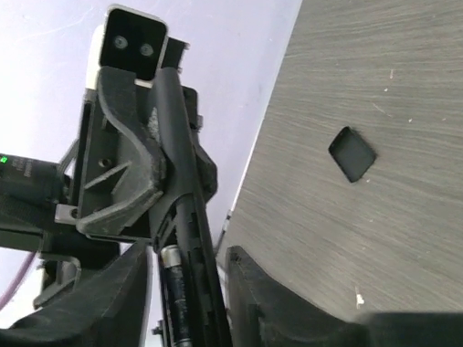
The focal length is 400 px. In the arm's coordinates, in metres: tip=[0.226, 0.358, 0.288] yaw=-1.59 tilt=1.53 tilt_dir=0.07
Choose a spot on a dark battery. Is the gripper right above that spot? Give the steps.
Dark battery: at (169, 253)
Going straight down, the gripper lands at: (186, 253)
Offset right in the picture ≈ 0.009 m (measured parallel to the ground, though from here the point appears left of the landing spot)
Offset up in the picture ≈ -0.007 m
Picture right, in the arm's axes = (cos(yaw), sin(yaw)) = (cos(-1.59), sin(-1.59)) = (-0.019, -1.000)
Picture up, in the arm's axes = (-sin(yaw), cos(yaw)) = (1.000, -0.019)
Move = offset right × picture right + offset up × picture up = 0.009 × (-0.019, -1.000) + (-0.007) × (1.000, -0.019) = (-0.007, -0.009) m
Goal = tip + move = (0.226, 0.358) + (-0.007, -0.009) = (0.219, 0.349) m
Distance to move = √((-0.007)² + (-0.009)²) = 0.011 m
Lined up (within 0.02 m)? 0.011 < 0.02, so yes
